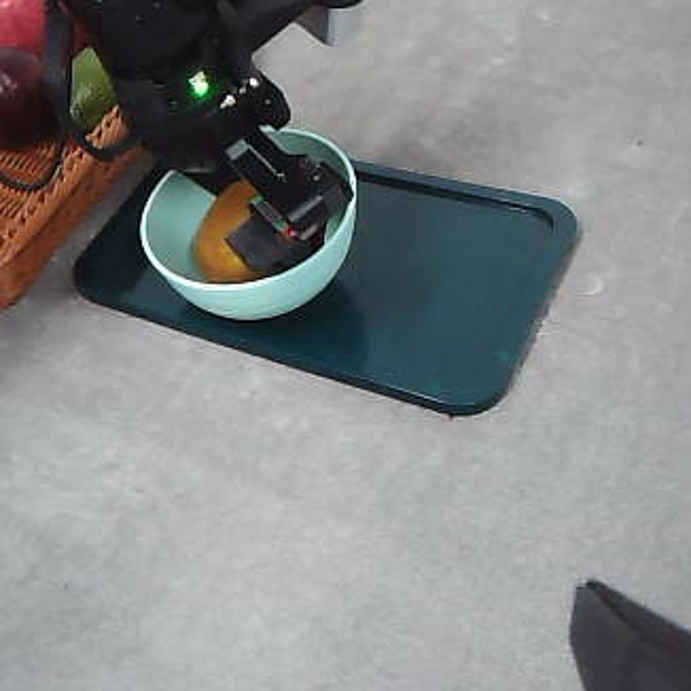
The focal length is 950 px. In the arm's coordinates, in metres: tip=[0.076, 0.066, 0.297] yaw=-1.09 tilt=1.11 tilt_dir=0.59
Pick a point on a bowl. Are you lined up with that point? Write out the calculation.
Bowl: pixel (314, 270)
Where the gripper would land if lowered straight down: below the picture
Gap right in the picture ≈ 0.004 m
Gap up in the picture ≈ 0.309 m
Picture right, in the arm's axes = (cos(yaw), sin(yaw)) = (cos(-1.09), sin(-1.09)) = (0.462, -0.887)
Picture up, in the arm's axes = (-sin(yaw), cos(yaw)) = (0.887, 0.462)
Move = gap right · picture right + gap up · picture up = 0.004 · (0.462, -0.887) + 0.309 · (0.887, 0.462) = (0.276, 0.139) m
New position = tip + move = (0.076, 0.066) + (0.276, 0.139) = (0.352, 0.205) m
Length of the move = √(0.276² + 0.139²) = 0.309 m
Lined up (within 0.02 m)? 0.309 ≥ 0.02, so no
